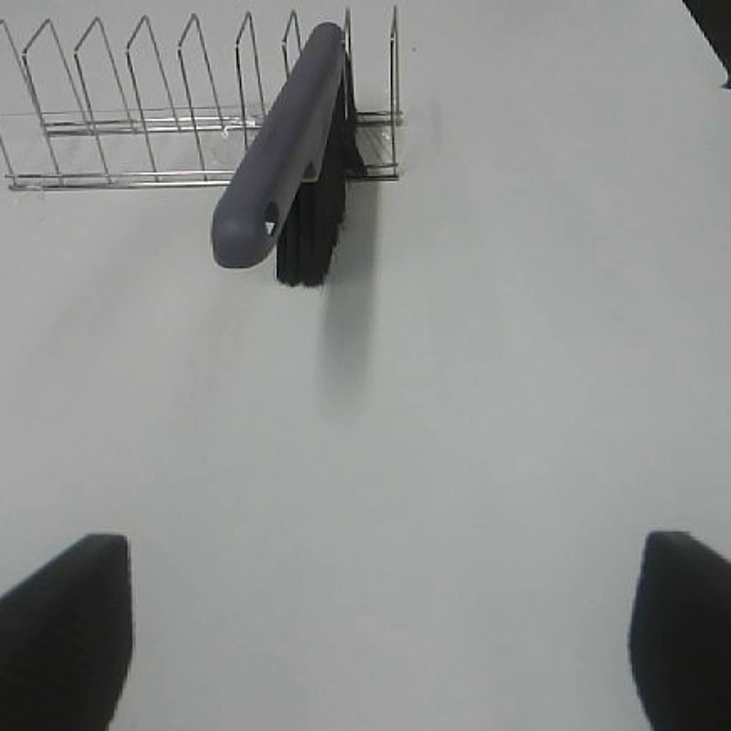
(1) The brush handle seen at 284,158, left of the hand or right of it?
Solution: Left
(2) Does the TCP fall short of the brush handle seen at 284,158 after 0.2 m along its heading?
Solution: Yes
